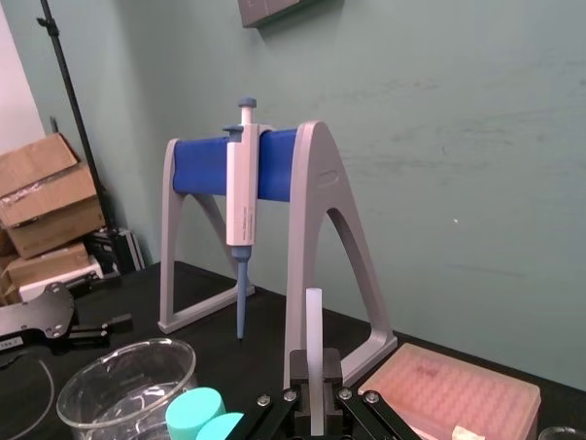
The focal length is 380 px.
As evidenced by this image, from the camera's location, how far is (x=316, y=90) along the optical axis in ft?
2.610

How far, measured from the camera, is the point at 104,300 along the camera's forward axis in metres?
0.705

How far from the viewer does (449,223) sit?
680mm

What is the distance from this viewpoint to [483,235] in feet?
2.112

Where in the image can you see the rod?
(314,323)

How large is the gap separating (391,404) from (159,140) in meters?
1.214

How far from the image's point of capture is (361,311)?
0.871m

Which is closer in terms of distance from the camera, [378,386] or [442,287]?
[378,386]

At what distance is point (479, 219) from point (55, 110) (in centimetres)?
215.3

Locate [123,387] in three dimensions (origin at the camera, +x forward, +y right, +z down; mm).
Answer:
(302, -135, 134)

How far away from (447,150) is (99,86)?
141.1 cm

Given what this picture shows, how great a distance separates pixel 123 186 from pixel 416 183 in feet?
4.406

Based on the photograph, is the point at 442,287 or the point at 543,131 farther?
the point at 442,287

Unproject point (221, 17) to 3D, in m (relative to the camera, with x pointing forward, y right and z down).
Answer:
(0.924, -0.174, -0.490)

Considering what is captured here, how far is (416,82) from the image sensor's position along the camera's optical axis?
647 mm

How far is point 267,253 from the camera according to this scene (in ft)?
3.447

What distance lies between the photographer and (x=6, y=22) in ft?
6.892
